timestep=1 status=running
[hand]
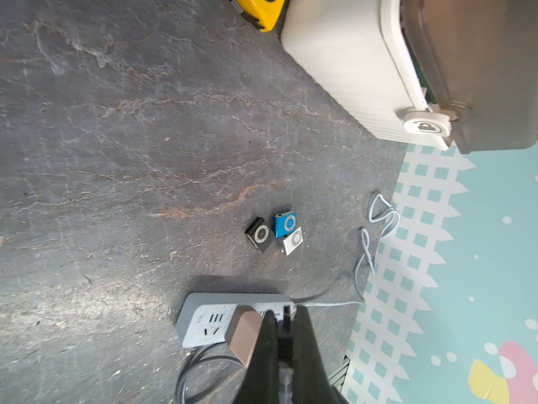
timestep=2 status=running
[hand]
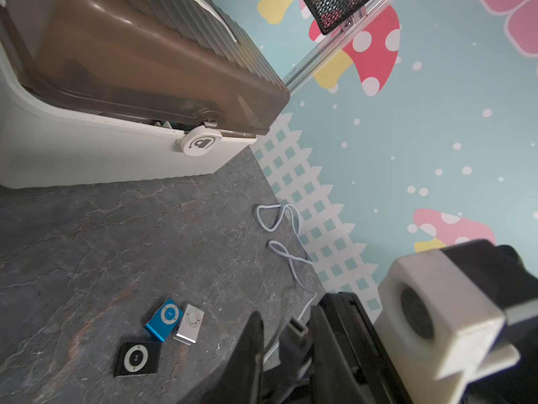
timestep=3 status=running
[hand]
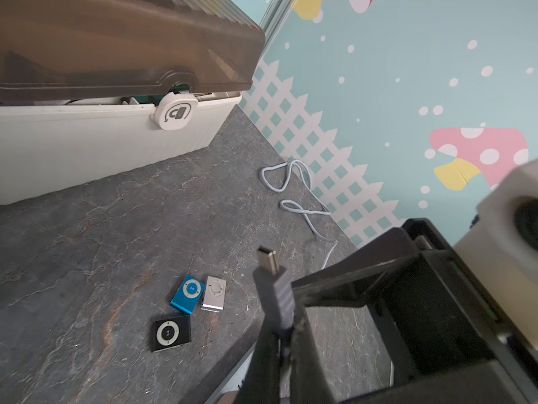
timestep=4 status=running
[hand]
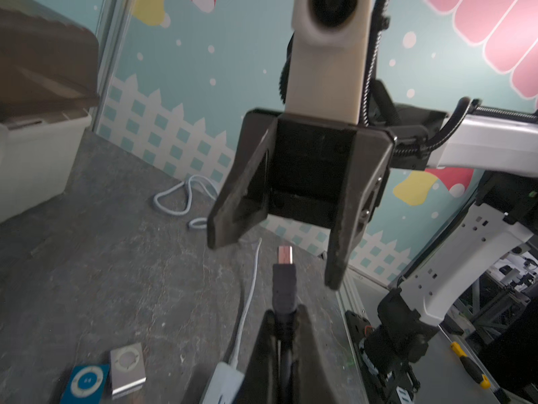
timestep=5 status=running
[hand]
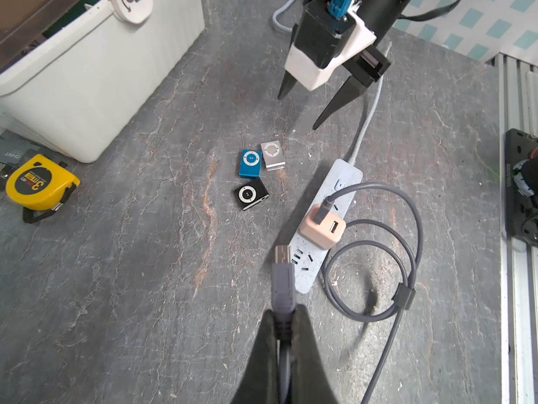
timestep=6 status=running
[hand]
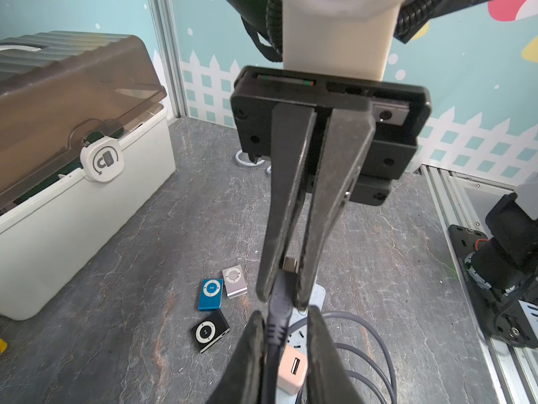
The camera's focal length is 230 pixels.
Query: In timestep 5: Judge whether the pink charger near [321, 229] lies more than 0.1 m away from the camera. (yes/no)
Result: yes
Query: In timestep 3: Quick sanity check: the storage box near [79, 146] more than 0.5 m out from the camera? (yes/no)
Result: no
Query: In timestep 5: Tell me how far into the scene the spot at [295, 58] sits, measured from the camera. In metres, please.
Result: Looks like 0.173 m.
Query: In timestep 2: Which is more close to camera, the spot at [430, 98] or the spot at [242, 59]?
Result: That's the spot at [242, 59].
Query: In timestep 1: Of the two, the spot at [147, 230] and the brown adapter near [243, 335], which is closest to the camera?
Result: The spot at [147, 230] is the nearer one.
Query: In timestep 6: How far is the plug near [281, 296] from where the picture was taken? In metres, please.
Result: Somewhere near 0.091 m.
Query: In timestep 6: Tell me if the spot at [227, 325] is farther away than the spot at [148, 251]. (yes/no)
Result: no
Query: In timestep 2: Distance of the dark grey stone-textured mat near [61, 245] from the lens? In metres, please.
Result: I'd estimate 0.260 m.
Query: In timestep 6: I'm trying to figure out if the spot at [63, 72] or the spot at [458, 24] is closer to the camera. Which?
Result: Going with the spot at [63, 72].
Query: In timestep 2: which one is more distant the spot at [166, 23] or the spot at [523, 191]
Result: Probably the spot at [523, 191].
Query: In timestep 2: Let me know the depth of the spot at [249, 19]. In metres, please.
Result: That's 0.428 m.
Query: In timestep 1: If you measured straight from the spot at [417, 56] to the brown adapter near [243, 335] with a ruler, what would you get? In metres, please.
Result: Around 0.302 m, point to point.
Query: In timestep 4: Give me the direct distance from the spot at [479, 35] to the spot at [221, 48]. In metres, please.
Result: Best guess: 0.598 m.
